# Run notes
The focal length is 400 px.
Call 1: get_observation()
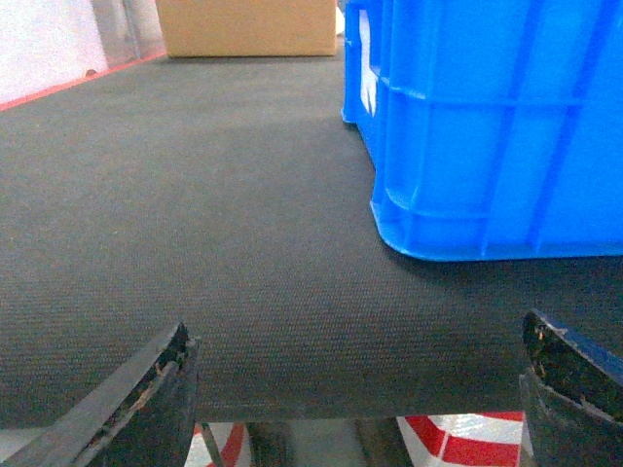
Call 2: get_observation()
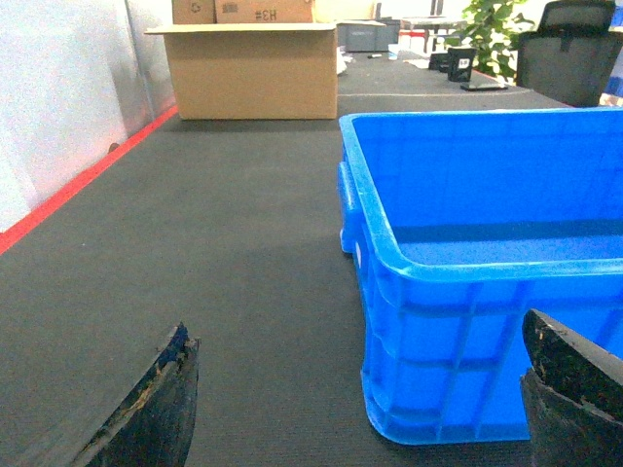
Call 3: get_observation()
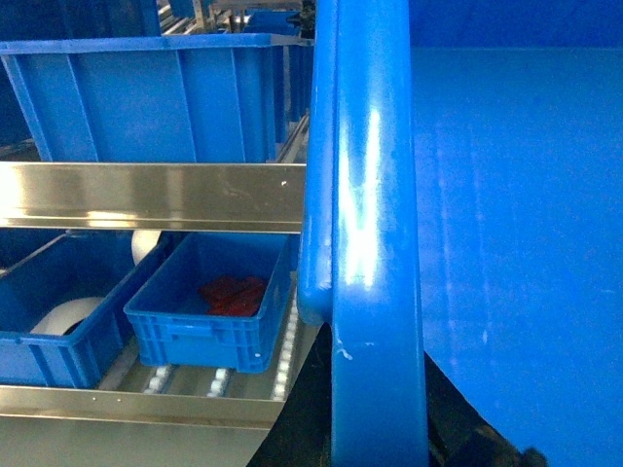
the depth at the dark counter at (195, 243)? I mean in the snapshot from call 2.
55.1 centimeters
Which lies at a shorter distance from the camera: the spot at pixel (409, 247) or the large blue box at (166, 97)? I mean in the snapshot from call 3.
the spot at pixel (409, 247)
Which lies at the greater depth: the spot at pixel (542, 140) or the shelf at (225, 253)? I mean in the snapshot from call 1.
the shelf at (225, 253)
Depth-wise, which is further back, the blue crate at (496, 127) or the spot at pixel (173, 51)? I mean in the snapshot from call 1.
the spot at pixel (173, 51)
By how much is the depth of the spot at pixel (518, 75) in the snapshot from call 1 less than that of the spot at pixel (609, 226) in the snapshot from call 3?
6.3 centimeters
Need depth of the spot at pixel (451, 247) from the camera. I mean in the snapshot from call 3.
22.7 centimeters
